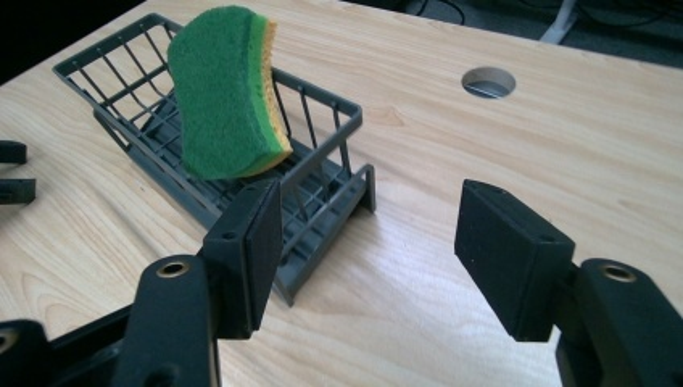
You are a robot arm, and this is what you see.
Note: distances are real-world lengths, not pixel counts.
Query: distance between pixel (x=453, y=21) and pixel (x=92, y=331)?
Result: The Euclidean distance from pixel (x=453, y=21) to pixel (x=92, y=331) measures 178.5 cm.
Query: Estimate the distance that separates pixel (x=509, y=150) and pixel (x=339, y=318).
Result: Straight-line distance, pixel (x=509, y=150) to pixel (x=339, y=318): 19.0 cm.
Query: Report the depth value at pixel (x=453, y=21).
Result: The z-distance from the camera to pixel (x=453, y=21) is 155.9 cm.
Query: Need depth of pixel (x=353, y=45) from the camera.
Result: The estimated depth of pixel (x=353, y=45) from the camera is 40.4 cm.
Query: Along the viewing direction, how far away is pixel (x=339, y=318)?
Result: In this image, the depth of pixel (x=339, y=318) is roughly 22.4 cm.
Query: Which is farther from the spot the photo was taken from, pixel (x=443, y=26) or pixel (x=39, y=262)?
Result: Between pixel (x=443, y=26) and pixel (x=39, y=262), the one lying at greater depth is pixel (x=443, y=26).
